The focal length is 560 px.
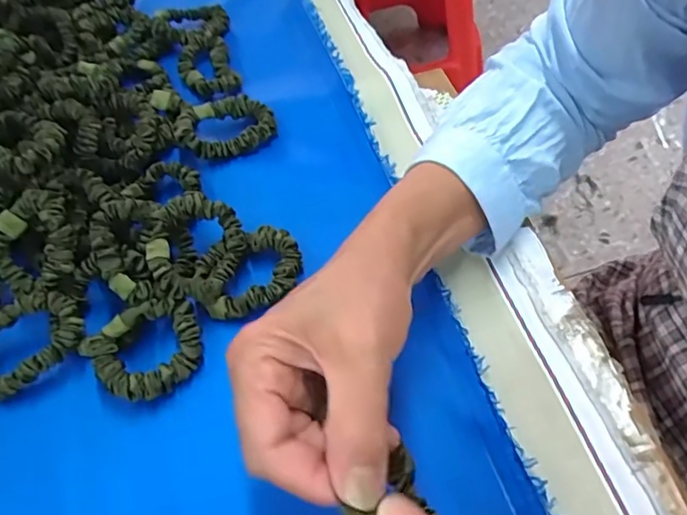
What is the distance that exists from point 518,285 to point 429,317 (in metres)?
0.059

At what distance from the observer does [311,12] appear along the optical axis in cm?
52.1

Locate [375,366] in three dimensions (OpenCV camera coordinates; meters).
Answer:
(0.013, 0.044, 0.225)

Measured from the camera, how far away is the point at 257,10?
57.5 cm

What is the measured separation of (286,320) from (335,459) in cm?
5.9

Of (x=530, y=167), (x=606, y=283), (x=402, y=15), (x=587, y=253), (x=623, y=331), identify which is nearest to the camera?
(x=530, y=167)

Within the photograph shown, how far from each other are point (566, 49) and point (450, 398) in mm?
217

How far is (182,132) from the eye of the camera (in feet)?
1.351

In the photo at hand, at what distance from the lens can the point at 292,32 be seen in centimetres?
53.7

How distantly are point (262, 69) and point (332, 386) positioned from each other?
0.350 m

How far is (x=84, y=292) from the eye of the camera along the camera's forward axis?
373 millimetres

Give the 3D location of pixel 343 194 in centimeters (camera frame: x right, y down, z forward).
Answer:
(0.0, -4.6, 40.5)

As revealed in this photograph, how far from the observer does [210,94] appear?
0.469 m

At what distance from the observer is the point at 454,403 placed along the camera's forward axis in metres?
0.324

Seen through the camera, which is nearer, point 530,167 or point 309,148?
point 530,167

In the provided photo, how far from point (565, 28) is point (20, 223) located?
1.185 ft

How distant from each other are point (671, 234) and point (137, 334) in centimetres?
31.4

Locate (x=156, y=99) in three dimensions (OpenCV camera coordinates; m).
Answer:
(-0.147, -0.125, 0.444)

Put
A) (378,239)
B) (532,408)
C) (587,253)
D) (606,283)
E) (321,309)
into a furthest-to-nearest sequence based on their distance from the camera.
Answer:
(587,253), (606,283), (532,408), (378,239), (321,309)

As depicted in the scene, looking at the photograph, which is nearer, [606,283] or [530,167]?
[530,167]

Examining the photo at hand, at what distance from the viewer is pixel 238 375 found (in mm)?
233

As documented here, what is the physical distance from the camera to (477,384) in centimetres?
31.7

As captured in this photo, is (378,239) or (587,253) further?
(587,253)
